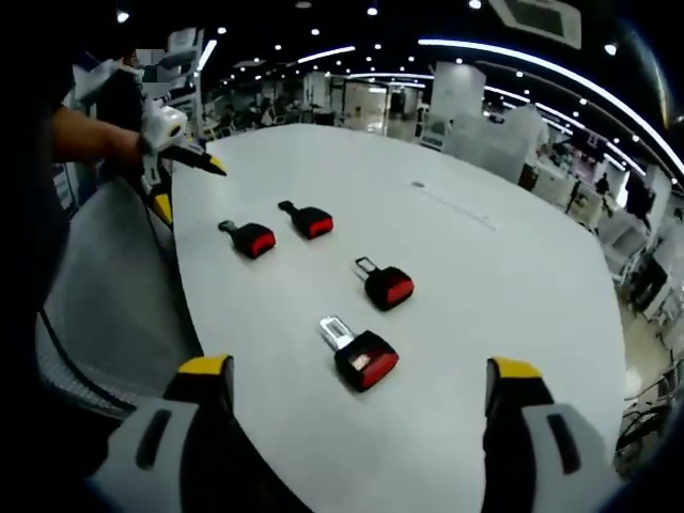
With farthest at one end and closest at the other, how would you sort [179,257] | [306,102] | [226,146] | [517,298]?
[306,102] → [226,146] → [179,257] → [517,298]

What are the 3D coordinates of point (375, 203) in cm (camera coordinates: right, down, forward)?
(5.7, -12.9, 47.9)

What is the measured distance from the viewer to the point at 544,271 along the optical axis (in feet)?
1.106

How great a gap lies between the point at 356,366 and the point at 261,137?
1.426m

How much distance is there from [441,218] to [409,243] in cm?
13.6

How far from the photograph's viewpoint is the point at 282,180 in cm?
57.1

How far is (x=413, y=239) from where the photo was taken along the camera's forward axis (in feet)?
1.251

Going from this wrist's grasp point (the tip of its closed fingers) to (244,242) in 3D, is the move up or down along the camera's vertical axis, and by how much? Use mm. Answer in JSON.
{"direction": "up", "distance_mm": 93}

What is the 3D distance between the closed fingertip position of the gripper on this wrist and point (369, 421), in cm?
9.3

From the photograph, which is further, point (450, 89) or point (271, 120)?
point (271, 120)

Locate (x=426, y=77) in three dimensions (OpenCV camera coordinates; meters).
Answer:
(1.749, -4.177, 3.599)

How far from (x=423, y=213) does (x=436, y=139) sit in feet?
8.574

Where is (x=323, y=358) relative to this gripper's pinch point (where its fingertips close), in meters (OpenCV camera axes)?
(-0.031, 0.036, 0.091)

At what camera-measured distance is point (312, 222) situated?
1.153 ft

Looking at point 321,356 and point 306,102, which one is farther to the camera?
point 306,102

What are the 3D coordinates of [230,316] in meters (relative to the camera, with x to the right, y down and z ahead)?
(-0.145, 0.066, 0.244)

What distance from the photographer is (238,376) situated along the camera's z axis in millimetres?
190

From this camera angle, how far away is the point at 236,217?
1.373 ft

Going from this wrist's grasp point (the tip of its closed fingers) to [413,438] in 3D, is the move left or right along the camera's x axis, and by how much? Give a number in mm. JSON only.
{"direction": "right", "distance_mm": 54}

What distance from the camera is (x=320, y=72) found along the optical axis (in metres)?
3.987

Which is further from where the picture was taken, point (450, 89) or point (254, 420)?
point (450, 89)

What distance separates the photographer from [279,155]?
31.03 inches

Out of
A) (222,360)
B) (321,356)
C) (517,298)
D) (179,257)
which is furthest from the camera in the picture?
(179,257)

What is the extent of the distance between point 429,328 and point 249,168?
2.374 ft

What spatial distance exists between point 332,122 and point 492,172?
4.807m

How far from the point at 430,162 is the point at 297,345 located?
0.846 metres

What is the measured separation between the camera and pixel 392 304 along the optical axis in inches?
10.27
